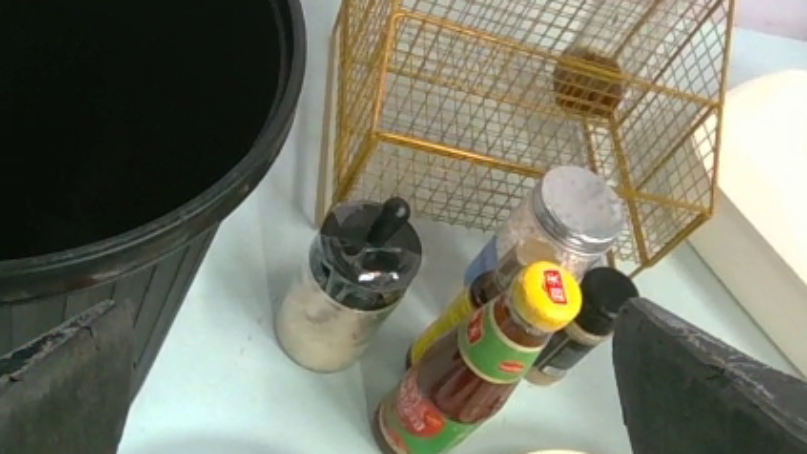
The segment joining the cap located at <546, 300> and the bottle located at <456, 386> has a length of 8 cm.
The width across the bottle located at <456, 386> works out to 5 cm.
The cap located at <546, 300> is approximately 3 cm in width.
